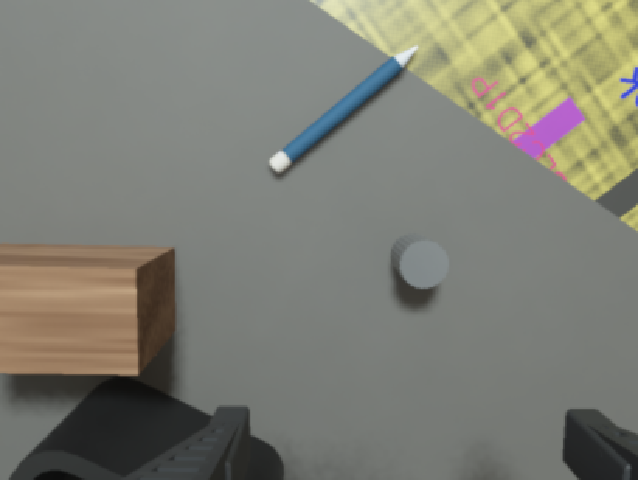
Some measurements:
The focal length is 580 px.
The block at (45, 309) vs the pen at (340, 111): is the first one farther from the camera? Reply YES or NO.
NO
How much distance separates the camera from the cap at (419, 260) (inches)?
10.0
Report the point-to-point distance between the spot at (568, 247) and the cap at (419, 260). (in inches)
3.3
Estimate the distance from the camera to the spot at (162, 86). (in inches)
10.7
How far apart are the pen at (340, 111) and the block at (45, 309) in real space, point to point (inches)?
5.8
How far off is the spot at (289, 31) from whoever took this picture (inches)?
10.7
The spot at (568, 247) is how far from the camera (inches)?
11.2
